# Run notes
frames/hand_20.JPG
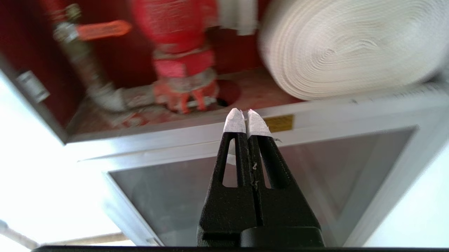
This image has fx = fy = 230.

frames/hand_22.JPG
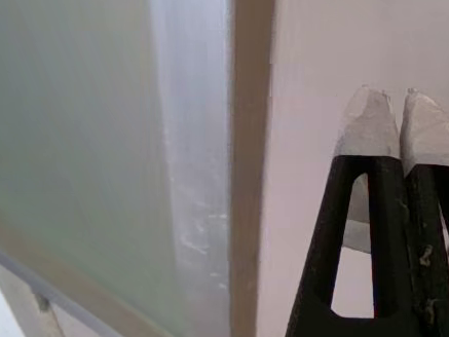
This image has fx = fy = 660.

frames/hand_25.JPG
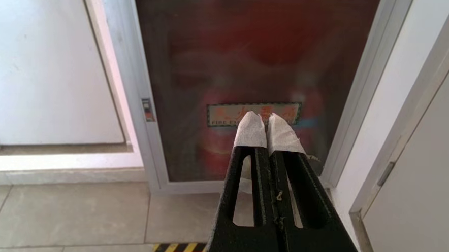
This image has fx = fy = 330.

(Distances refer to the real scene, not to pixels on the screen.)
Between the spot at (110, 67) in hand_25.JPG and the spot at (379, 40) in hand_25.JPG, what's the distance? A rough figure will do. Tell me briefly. It's about 824 mm.
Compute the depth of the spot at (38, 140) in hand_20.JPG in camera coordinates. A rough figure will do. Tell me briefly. It's roughly 337 mm from the lens.
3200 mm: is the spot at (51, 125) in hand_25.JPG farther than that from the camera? no
